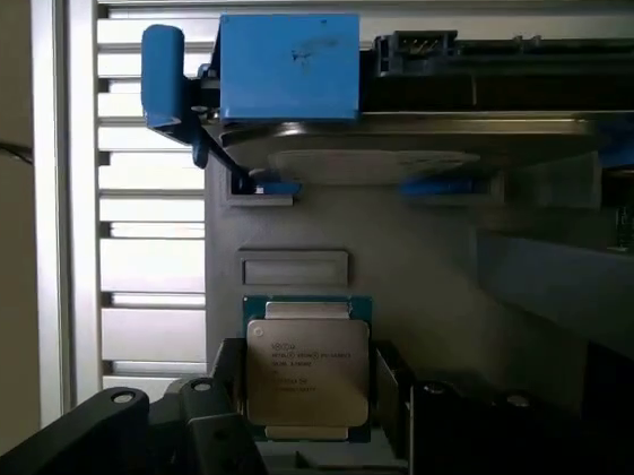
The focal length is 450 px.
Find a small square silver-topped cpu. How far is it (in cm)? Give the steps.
Position in the image: (309, 373)
Edge pixels: (307, 319), (307, 425)
Apparent size = 425 - 319 = 106 px
True size ≈ 3.4 cm
Depth = focal length · true size / apparent size = 450 · 3.4 / 106 = 14.4 cm
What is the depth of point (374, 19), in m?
0.235
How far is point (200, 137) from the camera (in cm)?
10.1
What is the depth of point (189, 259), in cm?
24.3
